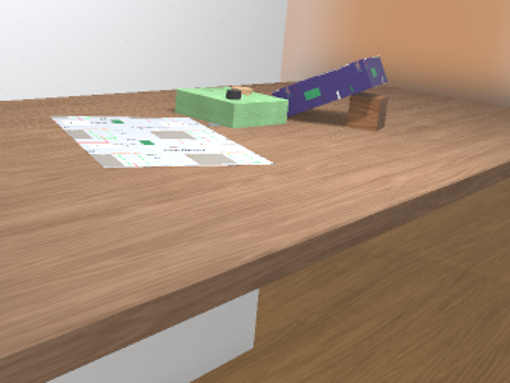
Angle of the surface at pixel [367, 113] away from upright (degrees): 0 degrees
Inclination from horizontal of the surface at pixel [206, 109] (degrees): 90 degrees
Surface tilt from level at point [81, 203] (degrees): 0 degrees
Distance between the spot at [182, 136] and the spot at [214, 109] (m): 0.13 metres
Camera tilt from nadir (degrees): 75 degrees
